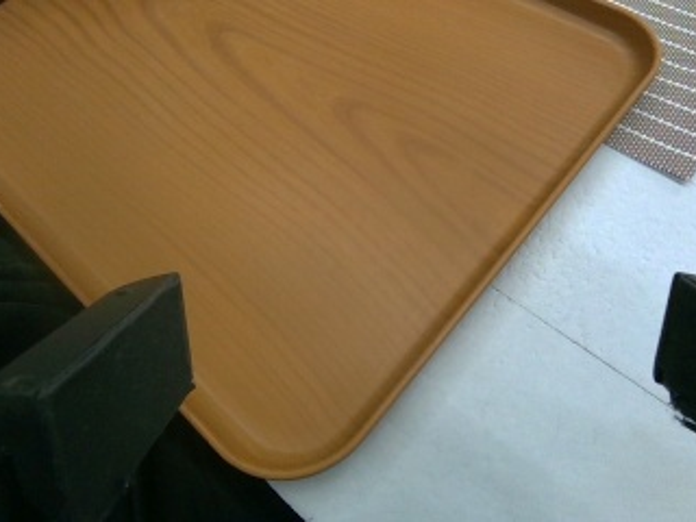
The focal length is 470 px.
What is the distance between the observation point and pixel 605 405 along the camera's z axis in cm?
15.9

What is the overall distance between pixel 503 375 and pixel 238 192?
137mm

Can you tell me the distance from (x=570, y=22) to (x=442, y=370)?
0.633 ft

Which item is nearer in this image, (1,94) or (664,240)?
(664,240)

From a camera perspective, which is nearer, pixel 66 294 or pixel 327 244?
pixel 327 244

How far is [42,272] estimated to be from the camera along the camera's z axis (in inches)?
9.09

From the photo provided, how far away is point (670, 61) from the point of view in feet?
0.73

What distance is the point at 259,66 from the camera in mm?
252

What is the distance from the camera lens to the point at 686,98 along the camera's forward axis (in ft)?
0.69

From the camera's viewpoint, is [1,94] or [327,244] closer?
[327,244]

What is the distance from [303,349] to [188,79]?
164 mm

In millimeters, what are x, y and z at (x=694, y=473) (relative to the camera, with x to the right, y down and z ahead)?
(113, 69, 147)

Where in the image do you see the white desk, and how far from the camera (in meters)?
[616, 359], 0.165 meters

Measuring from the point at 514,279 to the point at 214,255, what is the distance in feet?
0.41

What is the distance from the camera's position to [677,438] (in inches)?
5.97

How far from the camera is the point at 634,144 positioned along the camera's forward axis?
0.669 ft

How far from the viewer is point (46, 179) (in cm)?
23.8

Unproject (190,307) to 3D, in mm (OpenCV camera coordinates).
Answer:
(-63, 19, 195)
